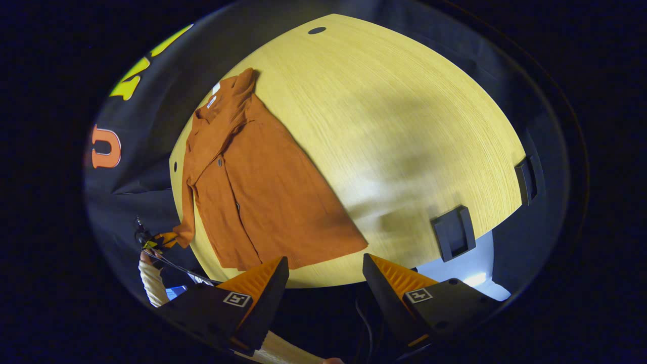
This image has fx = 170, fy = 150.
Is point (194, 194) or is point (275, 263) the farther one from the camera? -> point (194, 194)
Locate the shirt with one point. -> (252, 197)
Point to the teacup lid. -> no teacup lid in this image
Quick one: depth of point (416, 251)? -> 0.202 meters
